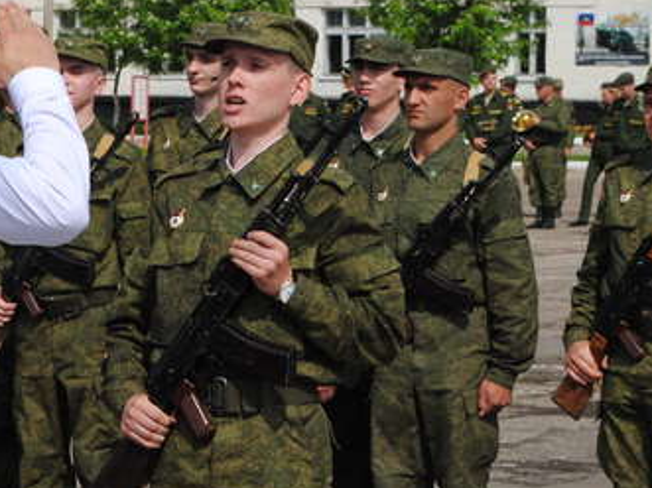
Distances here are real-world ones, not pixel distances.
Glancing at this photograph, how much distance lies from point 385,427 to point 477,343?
1.61 ft

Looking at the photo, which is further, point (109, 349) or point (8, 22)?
point (109, 349)

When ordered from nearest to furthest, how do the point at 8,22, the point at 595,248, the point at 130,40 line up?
the point at 8,22 → the point at 595,248 → the point at 130,40

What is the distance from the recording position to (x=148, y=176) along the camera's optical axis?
377 inches

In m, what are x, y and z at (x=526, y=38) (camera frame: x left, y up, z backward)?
(-6.00, 6.17, -67.56)

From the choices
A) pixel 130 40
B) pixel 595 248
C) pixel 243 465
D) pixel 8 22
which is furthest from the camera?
pixel 130 40

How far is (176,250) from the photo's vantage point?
608 cm

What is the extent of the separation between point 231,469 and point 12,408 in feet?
14.3

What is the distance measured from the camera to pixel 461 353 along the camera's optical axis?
28.7 feet

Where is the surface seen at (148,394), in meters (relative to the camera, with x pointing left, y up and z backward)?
(0.47, -0.40, -5.92)

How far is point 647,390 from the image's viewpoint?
820 centimetres

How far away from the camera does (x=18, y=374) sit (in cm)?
980

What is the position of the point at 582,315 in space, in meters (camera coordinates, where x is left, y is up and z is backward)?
(-0.96, -0.27, -8.53)

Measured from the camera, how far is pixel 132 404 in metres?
5.88

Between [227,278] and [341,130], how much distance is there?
1.69 feet

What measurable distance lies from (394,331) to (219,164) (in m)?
0.67

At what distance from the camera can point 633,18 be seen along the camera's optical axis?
73.5 metres

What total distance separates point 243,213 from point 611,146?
25.8 meters

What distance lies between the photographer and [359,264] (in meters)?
6.04

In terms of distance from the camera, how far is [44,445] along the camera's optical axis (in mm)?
9762

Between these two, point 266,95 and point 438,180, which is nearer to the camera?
point 266,95

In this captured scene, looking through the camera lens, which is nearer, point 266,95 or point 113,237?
point 266,95

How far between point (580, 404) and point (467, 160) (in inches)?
41.9
